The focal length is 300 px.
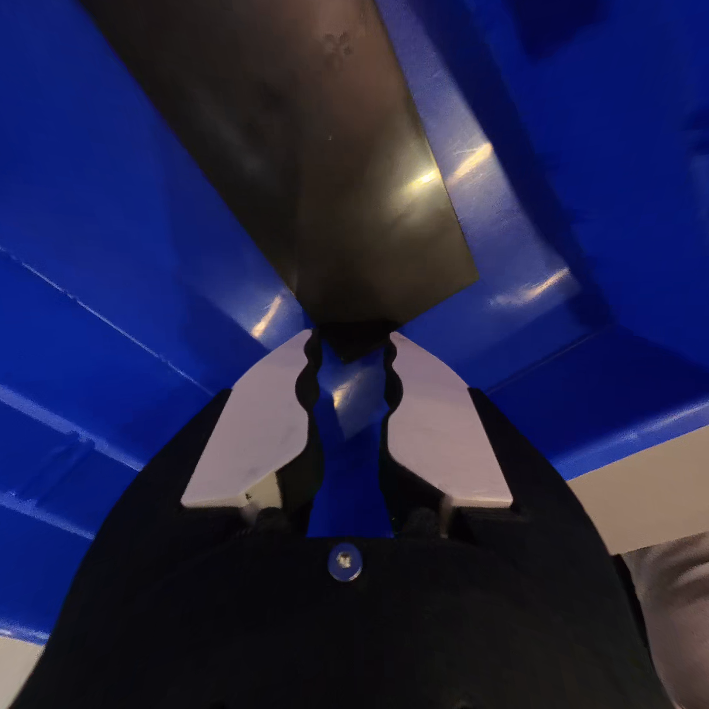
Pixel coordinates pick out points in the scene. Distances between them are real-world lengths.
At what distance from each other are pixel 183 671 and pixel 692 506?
0.331 metres

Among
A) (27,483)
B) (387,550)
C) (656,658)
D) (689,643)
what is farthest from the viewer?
(656,658)

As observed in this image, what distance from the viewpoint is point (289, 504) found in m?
0.071

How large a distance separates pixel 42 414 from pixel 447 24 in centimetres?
18.8

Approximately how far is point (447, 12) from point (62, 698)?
16.7cm

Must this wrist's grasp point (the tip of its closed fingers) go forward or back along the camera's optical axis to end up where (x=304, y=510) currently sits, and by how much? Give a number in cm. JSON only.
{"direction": "forward", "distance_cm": 2.2}

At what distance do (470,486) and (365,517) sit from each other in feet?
0.398

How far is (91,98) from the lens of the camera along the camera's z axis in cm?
10.1

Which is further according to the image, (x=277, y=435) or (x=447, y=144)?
(x=447, y=144)

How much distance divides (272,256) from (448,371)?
0.273 ft

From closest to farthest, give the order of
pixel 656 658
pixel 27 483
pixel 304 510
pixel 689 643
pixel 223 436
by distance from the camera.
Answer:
pixel 223 436 → pixel 27 483 → pixel 304 510 → pixel 689 643 → pixel 656 658

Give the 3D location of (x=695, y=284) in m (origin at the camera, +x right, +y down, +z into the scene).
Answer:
(0.101, -0.021, 0.089)

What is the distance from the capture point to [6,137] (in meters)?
0.106

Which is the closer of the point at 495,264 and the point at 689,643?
the point at 495,264

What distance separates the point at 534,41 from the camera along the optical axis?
79 mm

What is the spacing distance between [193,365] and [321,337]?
7.1 cm

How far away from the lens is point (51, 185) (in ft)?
0.373

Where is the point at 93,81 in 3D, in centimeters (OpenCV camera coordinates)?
(-8.6, -9.0, 9.8)

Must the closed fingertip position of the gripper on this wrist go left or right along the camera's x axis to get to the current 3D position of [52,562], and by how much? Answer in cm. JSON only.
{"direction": "left", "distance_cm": 9.3}

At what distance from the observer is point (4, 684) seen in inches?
31.15

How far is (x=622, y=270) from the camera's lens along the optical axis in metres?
0.112

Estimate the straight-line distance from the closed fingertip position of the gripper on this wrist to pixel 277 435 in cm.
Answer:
7.6

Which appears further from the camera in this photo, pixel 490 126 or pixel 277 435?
pixel 490 126

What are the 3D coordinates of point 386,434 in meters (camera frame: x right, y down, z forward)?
(0.008, 0.021, 0.078)

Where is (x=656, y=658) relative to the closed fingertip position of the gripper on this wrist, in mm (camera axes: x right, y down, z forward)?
(322, 331, 172)

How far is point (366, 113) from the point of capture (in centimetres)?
9.6

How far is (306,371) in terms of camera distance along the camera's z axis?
3.97 inches
